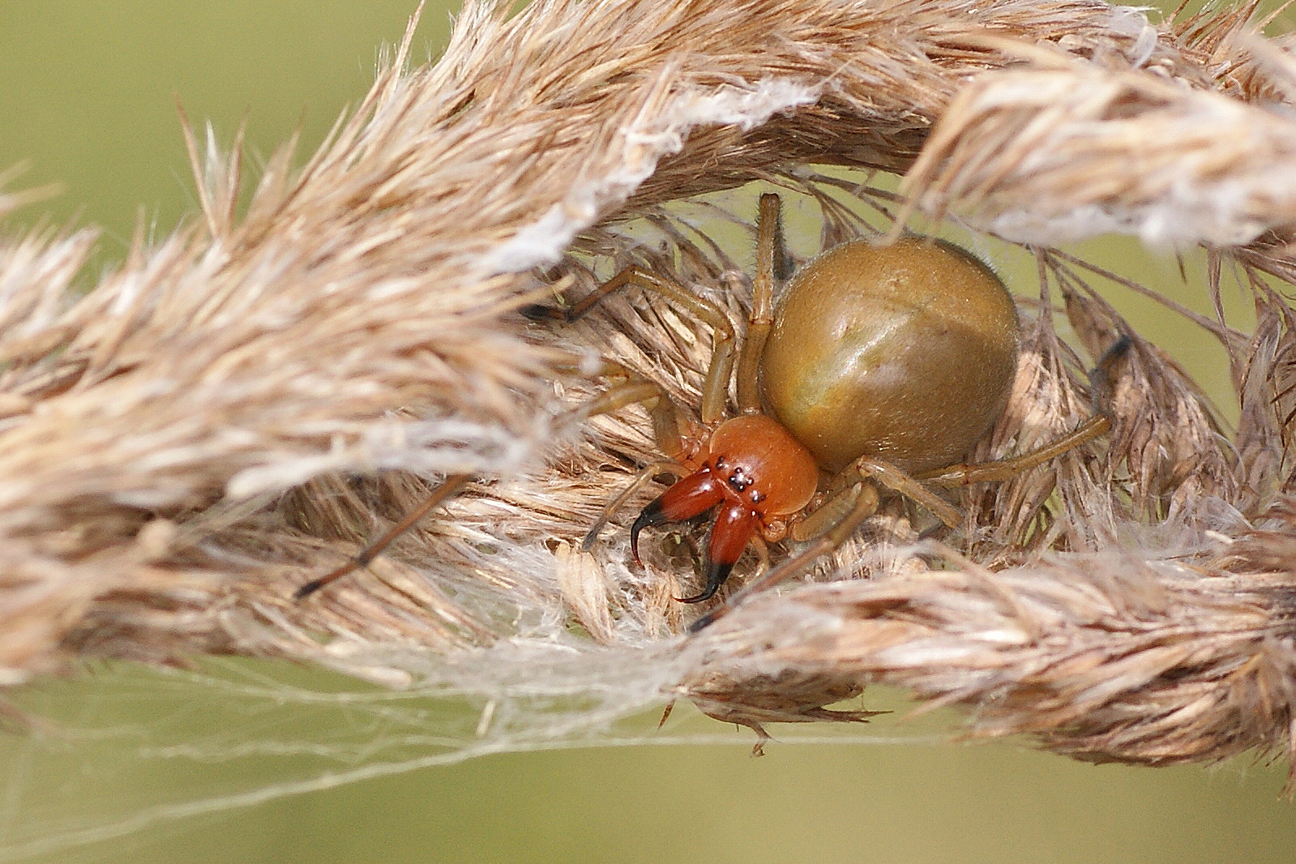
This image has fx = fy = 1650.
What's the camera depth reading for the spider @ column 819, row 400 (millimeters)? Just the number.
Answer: 64
